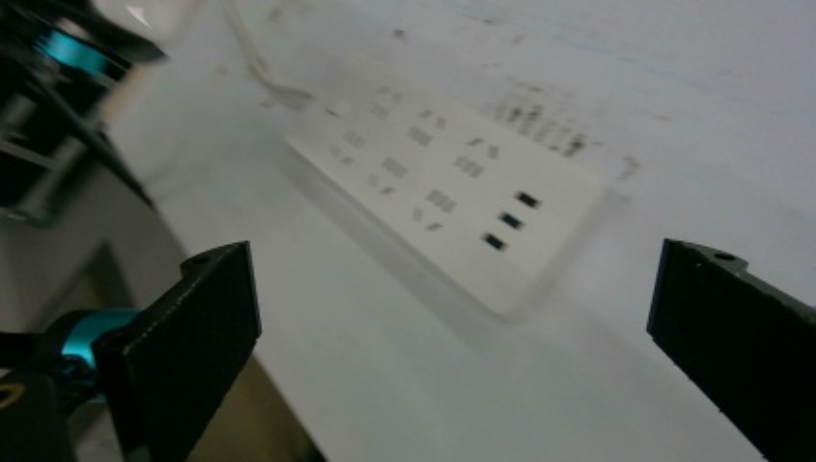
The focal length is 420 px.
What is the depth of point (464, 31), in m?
0.312
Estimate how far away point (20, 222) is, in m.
1.794
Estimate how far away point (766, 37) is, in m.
0.223
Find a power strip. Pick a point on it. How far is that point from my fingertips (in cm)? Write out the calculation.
Where the fingertips would meet: at (440, 254), depth: about 11.2 cm
Power strip: at (485, 201), depth: about 22.8 cm
Forward = object depth - fingertip depth = 22.8 - 11.2 = 11.6 cm
Right of the fingertips: about 3.4 cm
Down from the fingertips: about -2.2 cm
Straight-line distance = sqrt(forward^2 + right^2 + down^2) = sqrt(11.6^2 + 3.4^2 + (-2.2)^2) = 12.3 cm
